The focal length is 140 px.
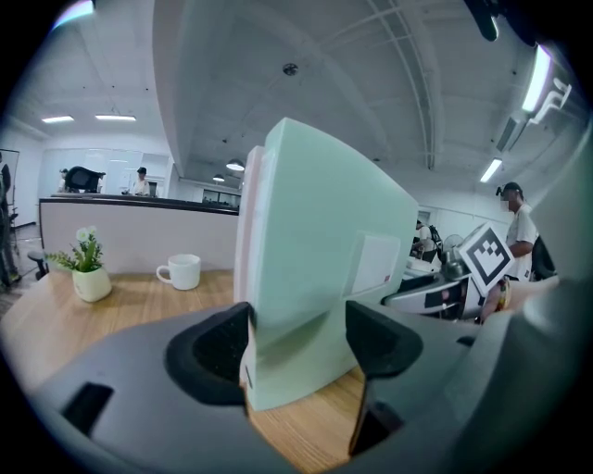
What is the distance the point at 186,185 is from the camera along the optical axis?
4.267 meters

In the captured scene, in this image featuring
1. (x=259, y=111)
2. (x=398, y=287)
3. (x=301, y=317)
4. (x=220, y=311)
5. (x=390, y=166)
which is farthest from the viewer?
(x=390, y=166)

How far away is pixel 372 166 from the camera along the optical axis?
0.094 m

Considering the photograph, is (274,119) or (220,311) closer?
(220,311)

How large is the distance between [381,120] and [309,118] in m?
1.655

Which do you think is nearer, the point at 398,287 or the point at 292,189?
the point at 292,189

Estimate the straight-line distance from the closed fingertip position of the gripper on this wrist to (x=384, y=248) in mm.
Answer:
82

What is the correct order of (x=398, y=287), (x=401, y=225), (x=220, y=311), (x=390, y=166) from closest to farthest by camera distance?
1. (x=220, y=311)
2. (x=401, y=225)
3. (x=398, y=287)
4. (x=390, y=166)

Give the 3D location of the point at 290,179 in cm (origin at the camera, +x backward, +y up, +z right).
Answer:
(-6.8, 2.8, -0.3)

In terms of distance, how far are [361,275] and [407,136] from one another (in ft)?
14.249

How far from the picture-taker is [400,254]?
5.31 inches

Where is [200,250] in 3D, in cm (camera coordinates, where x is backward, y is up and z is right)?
(-46.8, -5.7, -36.7)

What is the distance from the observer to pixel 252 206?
97 millimetres

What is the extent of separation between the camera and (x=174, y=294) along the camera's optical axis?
30.7 centimetres

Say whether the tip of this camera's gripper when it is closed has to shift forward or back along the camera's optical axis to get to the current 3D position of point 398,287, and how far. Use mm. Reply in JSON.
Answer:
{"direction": "forward", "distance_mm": 78}

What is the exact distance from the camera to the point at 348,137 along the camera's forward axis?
10.497 feet

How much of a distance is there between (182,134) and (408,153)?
574.0 cm

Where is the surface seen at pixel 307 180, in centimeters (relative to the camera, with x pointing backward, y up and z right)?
(-7.1, 3.0, 0.5)

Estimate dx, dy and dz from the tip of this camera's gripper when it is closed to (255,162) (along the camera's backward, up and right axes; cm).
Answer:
(-0.4, 11.9, -4.6)

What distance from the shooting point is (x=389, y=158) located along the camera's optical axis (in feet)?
11.901

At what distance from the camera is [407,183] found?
149.09 inches

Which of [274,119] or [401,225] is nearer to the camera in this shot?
[401,225]

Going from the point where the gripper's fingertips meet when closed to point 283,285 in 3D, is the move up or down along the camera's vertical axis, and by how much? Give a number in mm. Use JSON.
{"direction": "up", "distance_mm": 25}

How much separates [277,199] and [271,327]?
78mm

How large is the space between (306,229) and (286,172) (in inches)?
1.24

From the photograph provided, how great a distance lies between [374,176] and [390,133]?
4.183 meters

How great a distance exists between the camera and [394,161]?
12.083 ft
